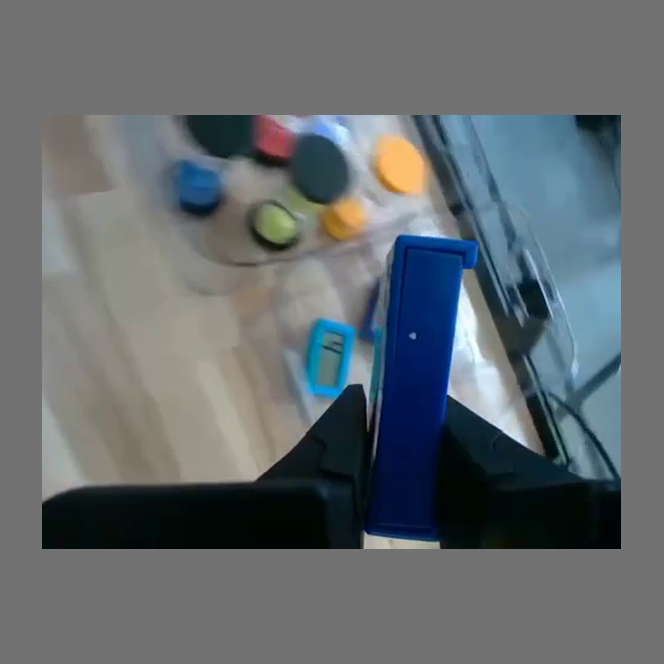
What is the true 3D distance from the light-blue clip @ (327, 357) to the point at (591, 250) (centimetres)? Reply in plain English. The distance separating the light-blue clip @ (327, 357) and the point at (591, 250) is roughly 232.9 centimetres.
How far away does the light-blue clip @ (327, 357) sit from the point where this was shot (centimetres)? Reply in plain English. The distance between the lens and the light-blue clip @ (327, 357) is 33.1 centimetres.
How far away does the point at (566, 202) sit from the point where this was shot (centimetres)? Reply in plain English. The depth of the point at (566, 202) is 202.3 centimetres.
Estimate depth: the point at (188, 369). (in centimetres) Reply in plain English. The camera sees the point at (188, 369) at a depth of 29.6 centimetres.
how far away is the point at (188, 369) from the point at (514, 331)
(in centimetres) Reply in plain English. The distance of the point at (514, 331) from the point at (188, 369) is about 34.6 centimetres.
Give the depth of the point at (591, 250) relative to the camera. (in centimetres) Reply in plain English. From the lens, the point at (591, 250) is about 207.7 centimetres away.
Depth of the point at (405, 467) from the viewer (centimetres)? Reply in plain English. Looking through the camera, the point at (405, 467) is about 7.7 centimetres away.
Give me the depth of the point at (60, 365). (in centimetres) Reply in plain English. The estimated depth of the point at (60, 365) from the camera is 26.2 centimetres.
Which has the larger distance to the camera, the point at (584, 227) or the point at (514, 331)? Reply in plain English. Measured from the camera, the farther of the point at (584, 227) and the point at (514, 331) is the point at (584, 227).
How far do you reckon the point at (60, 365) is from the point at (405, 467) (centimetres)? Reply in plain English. The point at (405, 467) lies at a distance from the point at (60, 365) of about 26.3 centimetres.
